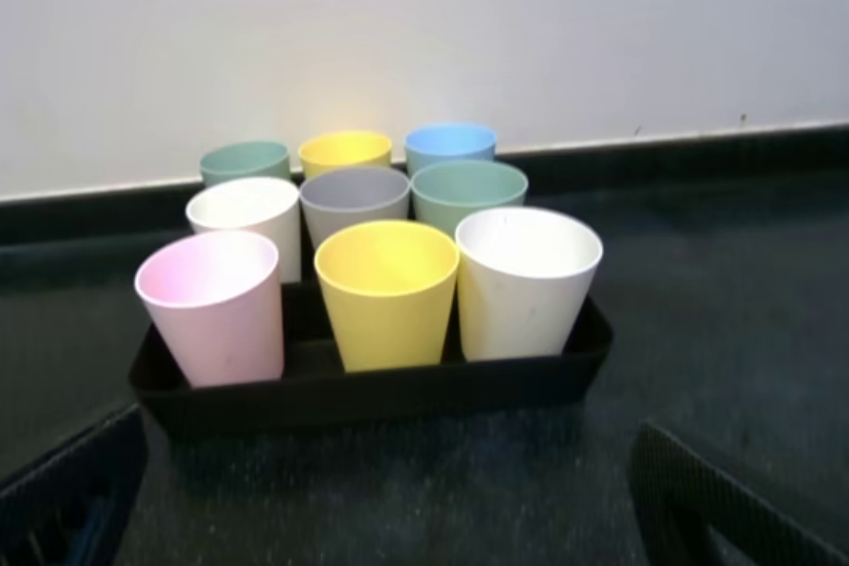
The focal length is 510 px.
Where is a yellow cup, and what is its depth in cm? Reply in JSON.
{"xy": [387, 260], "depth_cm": 33.7}
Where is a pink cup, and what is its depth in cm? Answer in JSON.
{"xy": [208, 280], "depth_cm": 32.7}
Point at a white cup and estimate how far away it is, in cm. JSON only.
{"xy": [530, 249], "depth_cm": 33.8}
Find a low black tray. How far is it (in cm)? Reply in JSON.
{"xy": [319, 395], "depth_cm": 29.1}
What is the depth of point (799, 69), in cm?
55.1
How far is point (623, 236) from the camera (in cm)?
48.5
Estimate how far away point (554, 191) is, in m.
0.577
